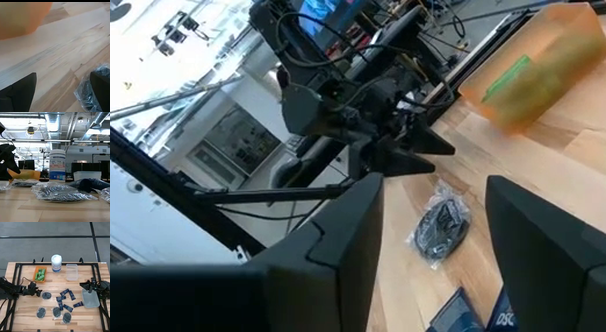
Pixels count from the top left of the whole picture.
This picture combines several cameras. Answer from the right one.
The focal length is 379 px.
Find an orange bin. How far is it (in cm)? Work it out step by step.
Position in the image: (538, 65)
Edge pixels: (483, 115), (596, 14)
Size in pixels = sqrt((596 - 483)**2 + (115 - 14)**2) = 152 px
Actual size ~ 18.0 cm
Distance = focal length * actual size / size in pixels = 379 * 18.0 / 152 = 44.9 cm
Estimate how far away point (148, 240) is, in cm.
371.7
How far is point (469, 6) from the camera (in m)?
4.890
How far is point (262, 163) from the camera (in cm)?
503.1
